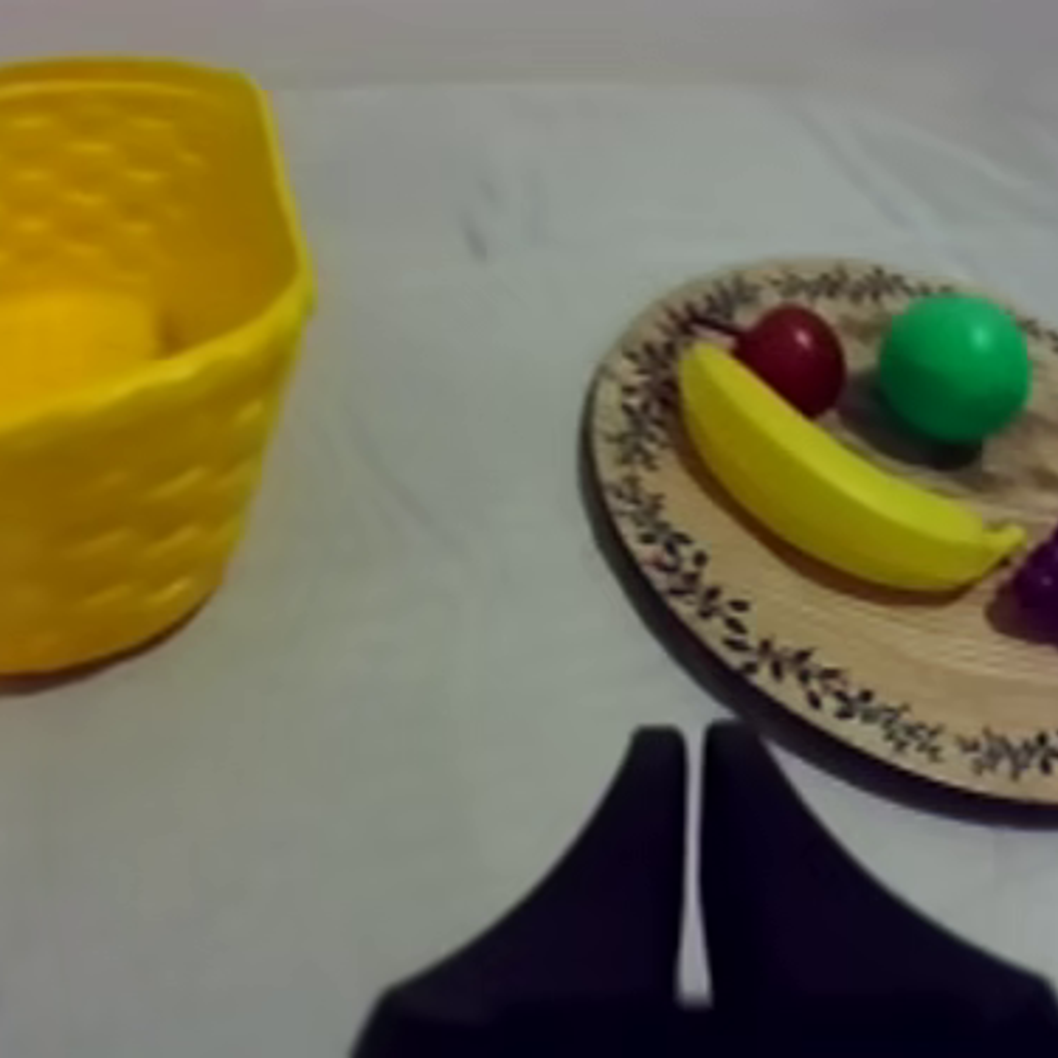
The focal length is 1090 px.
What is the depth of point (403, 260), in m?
0.49
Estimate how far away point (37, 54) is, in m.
0.52
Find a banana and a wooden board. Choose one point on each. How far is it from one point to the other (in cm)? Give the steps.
Banana: pixel (887, 530), depth ≈ 38.7 cm
Wooden board: pixel (1025, 721), depth ≈ 36.7 cm
Offset across the image ≈ 8.2 cm
Depth offset = 38.7 - 36.7 = 2.0 cm
Straight-line distance = √(offset across the image² + depth offset²) = √(8.2² + 2.0²) = 8.4 cm
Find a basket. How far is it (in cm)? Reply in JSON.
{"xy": [21, 288], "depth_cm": 40.3}
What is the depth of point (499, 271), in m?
0.51
